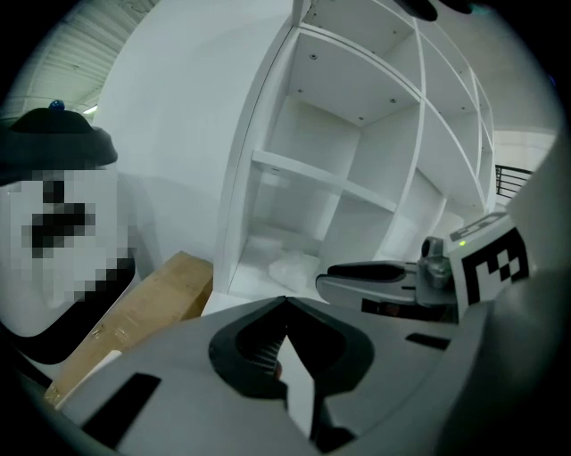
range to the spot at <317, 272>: 38.8 cm.
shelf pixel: <302, 169>
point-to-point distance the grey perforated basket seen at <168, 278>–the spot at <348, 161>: Not in the image.
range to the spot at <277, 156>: 16.5 cm.
